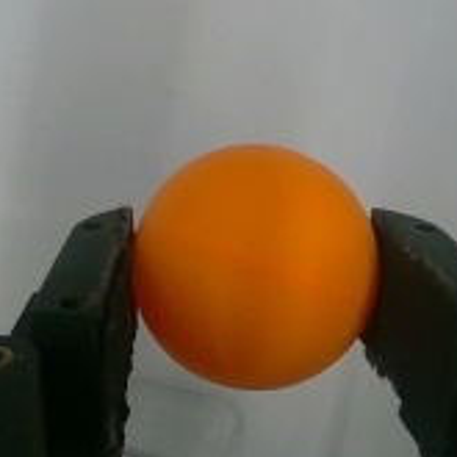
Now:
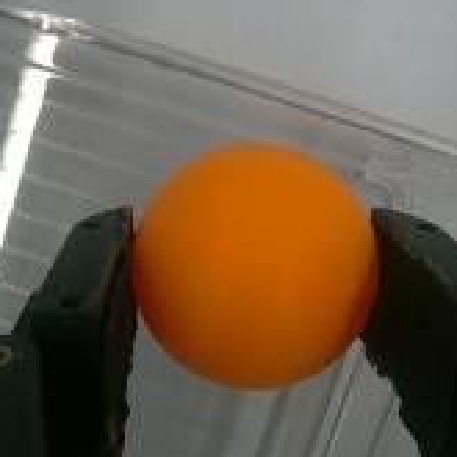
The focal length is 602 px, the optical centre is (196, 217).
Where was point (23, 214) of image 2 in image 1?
out of view
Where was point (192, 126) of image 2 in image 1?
hidden
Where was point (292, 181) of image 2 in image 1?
moved
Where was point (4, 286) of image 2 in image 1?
out of view
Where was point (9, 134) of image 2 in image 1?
out of view
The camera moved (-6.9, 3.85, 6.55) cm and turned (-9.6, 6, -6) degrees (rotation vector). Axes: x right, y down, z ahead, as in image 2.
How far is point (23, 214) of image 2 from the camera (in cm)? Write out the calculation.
In image 1: out of view, so can't triangulate
Depth ≈ 16.4 cm
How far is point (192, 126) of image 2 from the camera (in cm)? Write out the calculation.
In image 1: hidden, so can't triangulate
Depth ≈ 15.8 cm
